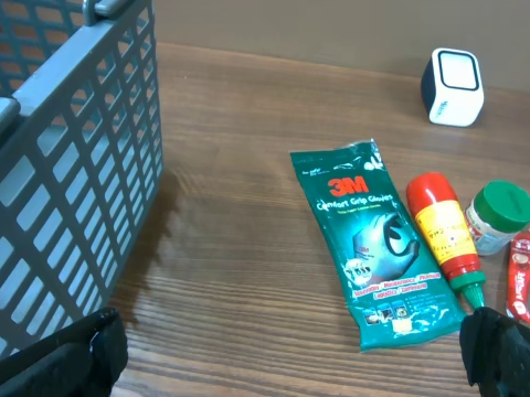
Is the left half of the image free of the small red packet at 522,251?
Yes.

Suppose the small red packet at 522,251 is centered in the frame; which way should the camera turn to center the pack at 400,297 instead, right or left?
Left.

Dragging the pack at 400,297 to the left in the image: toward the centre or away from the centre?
Toward the centre.

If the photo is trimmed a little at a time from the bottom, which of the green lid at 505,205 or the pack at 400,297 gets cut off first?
The pack.

